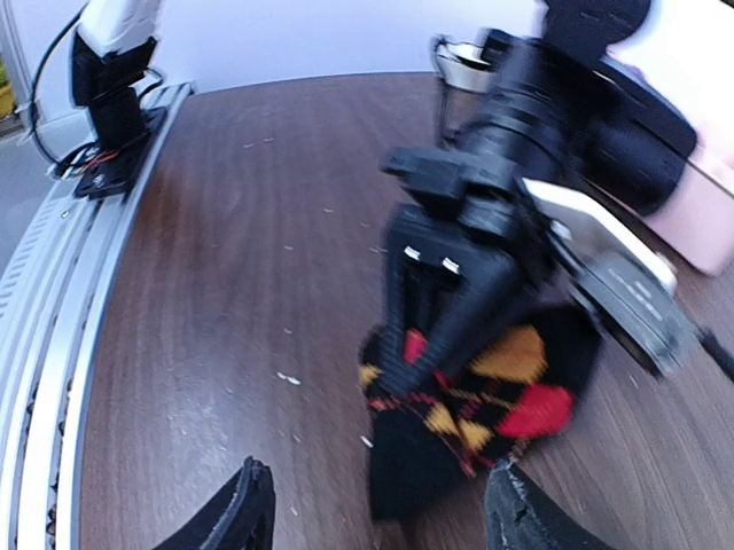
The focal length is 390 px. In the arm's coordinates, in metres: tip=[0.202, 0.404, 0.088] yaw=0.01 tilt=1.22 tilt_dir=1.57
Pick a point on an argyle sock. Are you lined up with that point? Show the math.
Argyle sock: pixel (513, 398)
Spot straight below the gripper: (373, 523)
Offset right in the image ≈ 0.072 m
Offset up in the image ≈ 0.059 m
Image right, in the arm's axes = (cos(yaw), sin(yaw)) = (cos(0.01), sin(0.01)) = (1.000, 0.010)
Image up, in the arm's axes = (-sin(yaw), cos(yaw)) = (-0.010, 1.000)
Move = offset right × image right + offset up × image up = 0.072 × (1.000, 0.010) + 0.059 × (-0.010, 1.000) = (0.071, 0.060) m
Goal = tip + move = (0.202, 0.404) + (0.071, 0.060) = (0.273, 0.464) m
Length of the move = √(0.071² + 0.060²) = 0.093 m
Lined up (within 0.02 m)? 0.093 ≥ 0.02, so no
